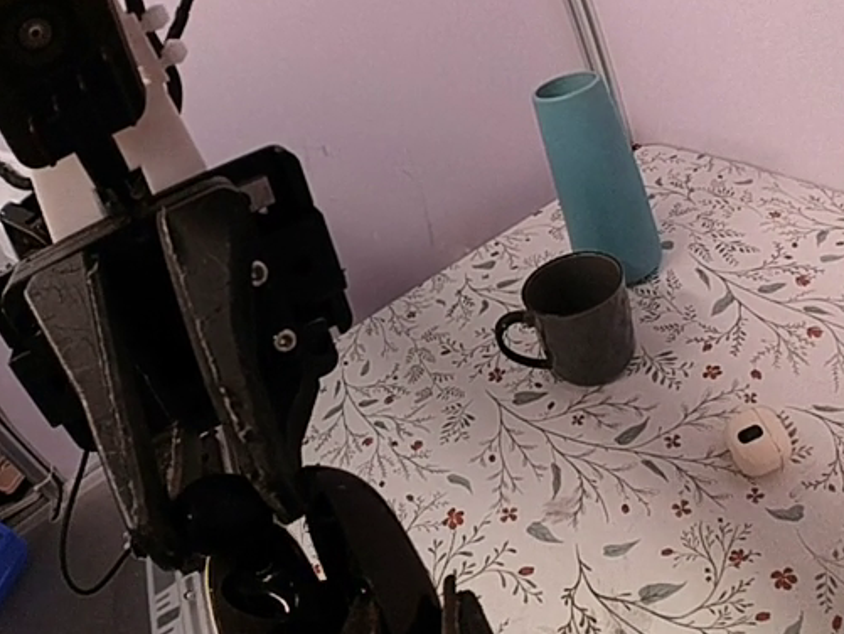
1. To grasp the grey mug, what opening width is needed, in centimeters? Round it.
10
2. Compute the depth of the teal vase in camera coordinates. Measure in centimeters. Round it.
50
